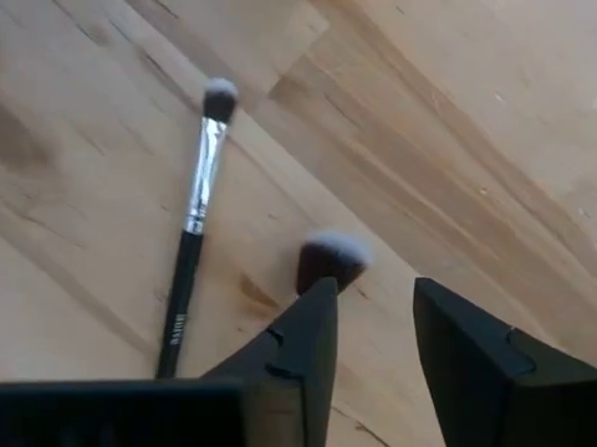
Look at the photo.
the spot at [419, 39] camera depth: 14.1 cm.
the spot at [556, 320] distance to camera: 14.3 cm.
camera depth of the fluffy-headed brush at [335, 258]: 14.7 cm.
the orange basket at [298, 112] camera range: Can't see any orange basket.
